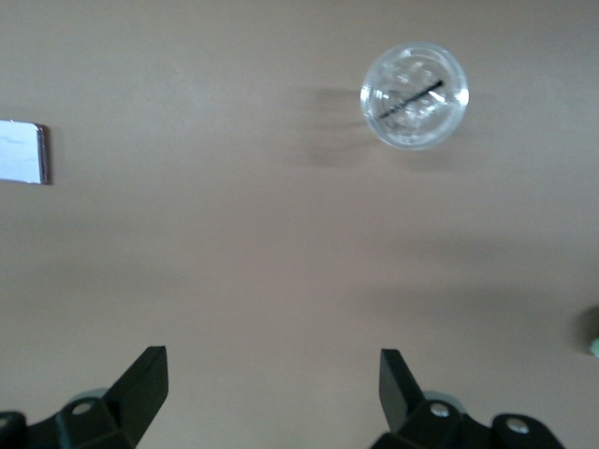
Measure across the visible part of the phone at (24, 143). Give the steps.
True size ≈ 8.7 cm
Opposite edges: (24, 122), (24, 182)
Size in the image = 182 − 122 = 60 px
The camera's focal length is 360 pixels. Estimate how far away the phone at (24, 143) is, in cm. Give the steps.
Distance = focal length × true size / size in the image = 360 × 8.7 / 60 = 52.2 cm
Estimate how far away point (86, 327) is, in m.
0.59
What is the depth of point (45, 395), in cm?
62.3
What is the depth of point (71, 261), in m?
0.57
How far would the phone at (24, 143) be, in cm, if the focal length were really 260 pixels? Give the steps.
Distance = focal length × true size / size in the image = 260 × 8.7 / 60 = 37.7 cm
